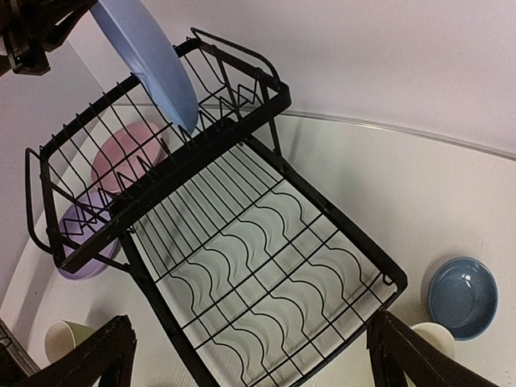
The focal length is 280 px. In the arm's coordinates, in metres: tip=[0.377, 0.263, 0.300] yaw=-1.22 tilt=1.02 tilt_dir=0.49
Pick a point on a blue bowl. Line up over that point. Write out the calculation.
Blue bowl: pixel (462, 296)
Where the gripper would land: (299, 340)
Error right in the picture ≈ 0.248 m
Error up in the picture ≈ 0.022 m
Picture right, in the arm's axes = (cos(yaw), sin(yaw)) = (cos(-1.22), sin(-1.22)) = (0.344, -0.939)
Picture up, in the arm's axes = (-sin(yaw), cos(yaw)) = (0.939, 0.344)
Move = error right * picture right + error up * picture up = 0.248 * (0.344, -0.939) + 0.022 * (0.939, 0.344) = (0.106, -0.225) m
Target = tip + move = (0.377, 0.263) + (0.106, -0.225) = (0.483, 0.038) m
Distance to move = sqrt(0.106^2 + (-0.225)^2) = 0.249 m
Already lined up (within 0.02 m)? 0.249 >= 0.02, so no
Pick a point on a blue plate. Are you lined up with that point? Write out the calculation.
Blue plate: pixel (148, 60)
Where the gripper would land: (299, 340)
Error right in the picture ≈ -0.059 m
Error up in the picture ≈ 0.151 m
Picture right, in the arm's axes = (cos(yaw), sin(yaw)) = (cos(-1.22), sin(-1.22)) = (0.344, -0.939)
Picture up, in the arm's axes = (-sin(yaw), cos(yaw)) = (0.939, 0.344)
Move = error right * picture right + error up * picture up = -0.059 * (0.344, -0.939) + 0.151 * (0.939, 0.344) = (0.121, 0.107) m
Target = tip + move = (0.377, 0.263) + (0.121, 0.107) = (0.498, 0.370) m
Distance to move = sqrt(0.121^2 + 0.107^2) = 0.162 m
Lined up (within 0.02 m)? 0.162 >= 0.02, so no
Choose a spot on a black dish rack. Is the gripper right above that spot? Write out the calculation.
Black dish rack: pixel (322, 208)
Where the gripper would land: (299, 340)
Error right in the picture ≈ 0.049 m
Error up in the picture ≈ 0.178 m
Picture right, in the arm's axes = (cos(yaw), sin(yaw)) = (cos(-1.22), sin(-1.22)) = (0.344, -0.939)
Picture up, in the arm's axes = (-sin(yaw), cos(yaw)) = (0.939, 0.344)
Move = error right * picture right + error up * picture up = 0.049 * (0.344, -0.939) + 0.178 * (0.939, 0.344) = (0.184, 0.015) m
Target = tip + move = (0.377, 0.263) + (0.184, 0.015) = (0.561, 0.278) m
Distance to move = sqrt(0.184^2 + 0.015^2) = 0.185 m
Lined up (within 0.02 m)? 0.185 >= 0.02, so no
